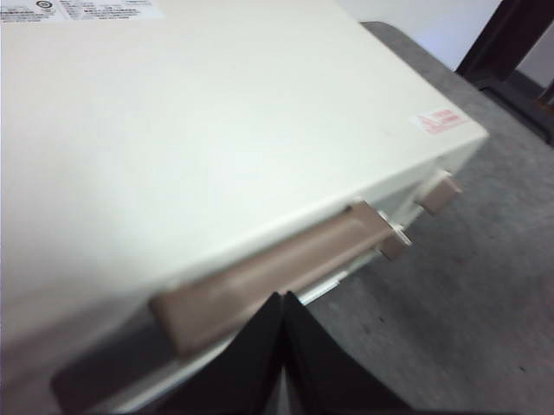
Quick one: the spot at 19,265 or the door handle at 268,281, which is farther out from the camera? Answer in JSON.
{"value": "door handle at 268,281"}
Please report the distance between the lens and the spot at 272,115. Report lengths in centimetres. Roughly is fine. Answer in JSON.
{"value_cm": 24}
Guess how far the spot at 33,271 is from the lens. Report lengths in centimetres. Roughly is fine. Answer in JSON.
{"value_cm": 14}
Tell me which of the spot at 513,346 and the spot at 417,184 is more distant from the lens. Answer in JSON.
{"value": "spot at 513,346"}
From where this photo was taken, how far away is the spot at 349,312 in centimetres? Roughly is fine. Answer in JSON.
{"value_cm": 41}
